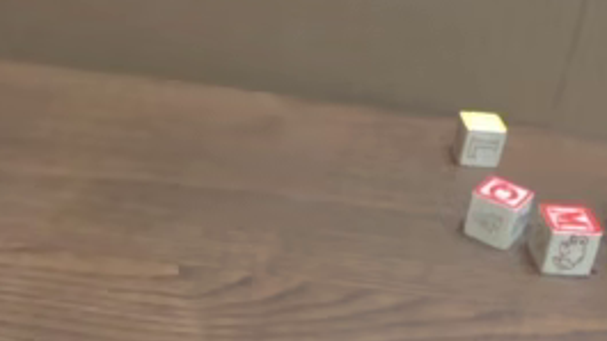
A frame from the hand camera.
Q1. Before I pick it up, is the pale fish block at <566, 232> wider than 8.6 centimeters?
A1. No.

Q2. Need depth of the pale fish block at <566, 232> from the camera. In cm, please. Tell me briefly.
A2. Somewhere near 42.2 centimeters.

